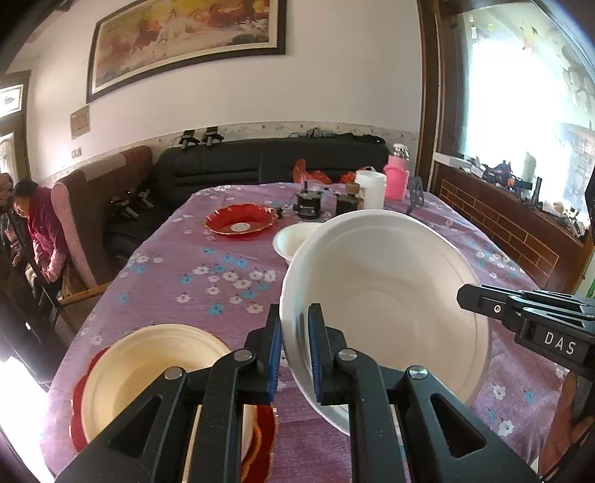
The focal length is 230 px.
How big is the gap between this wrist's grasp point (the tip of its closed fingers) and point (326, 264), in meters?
0.037

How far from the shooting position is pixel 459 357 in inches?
4.97

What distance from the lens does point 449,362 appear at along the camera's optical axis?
13.0 cm

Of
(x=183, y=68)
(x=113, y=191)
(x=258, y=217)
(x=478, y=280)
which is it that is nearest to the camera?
(x=478, y=280)

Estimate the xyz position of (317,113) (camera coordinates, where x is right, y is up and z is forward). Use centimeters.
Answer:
(16.1, 109.0, 157.8)

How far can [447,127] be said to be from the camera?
47.09 inches

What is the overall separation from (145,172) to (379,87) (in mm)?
2040

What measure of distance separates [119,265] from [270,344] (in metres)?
1.543

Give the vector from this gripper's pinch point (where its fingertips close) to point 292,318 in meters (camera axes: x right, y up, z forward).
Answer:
(-0.002, 0.002, -0.024)

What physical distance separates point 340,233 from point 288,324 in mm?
72

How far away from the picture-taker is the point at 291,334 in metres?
0.103

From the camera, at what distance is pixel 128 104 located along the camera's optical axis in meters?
1.270

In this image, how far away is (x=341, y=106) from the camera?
156.3 cm

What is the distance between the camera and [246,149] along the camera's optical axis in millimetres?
1489

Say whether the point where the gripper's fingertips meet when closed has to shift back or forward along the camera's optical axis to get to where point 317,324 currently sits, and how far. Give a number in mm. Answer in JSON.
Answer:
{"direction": "back", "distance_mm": 31}

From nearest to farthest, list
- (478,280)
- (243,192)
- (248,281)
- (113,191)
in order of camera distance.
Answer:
(478,280)
(248,281)
(243,192)
(113,191)

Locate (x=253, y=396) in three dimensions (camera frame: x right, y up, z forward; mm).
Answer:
(-14, -49, 64)

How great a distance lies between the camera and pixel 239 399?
6.1 centimetres

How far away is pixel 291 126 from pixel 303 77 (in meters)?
0.433

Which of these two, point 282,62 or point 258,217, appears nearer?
point 258,217

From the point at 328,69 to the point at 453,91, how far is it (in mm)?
977

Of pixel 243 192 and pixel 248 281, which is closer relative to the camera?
pixel 248 281

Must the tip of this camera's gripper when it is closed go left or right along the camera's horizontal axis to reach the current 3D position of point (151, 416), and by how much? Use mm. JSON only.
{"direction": "left", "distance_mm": 46}

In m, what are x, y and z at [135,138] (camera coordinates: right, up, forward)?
(-1.416, 0.980, 1.449)

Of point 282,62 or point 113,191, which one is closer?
point 113,191

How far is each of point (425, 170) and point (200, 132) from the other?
1.808 m

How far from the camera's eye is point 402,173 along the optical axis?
0.642m
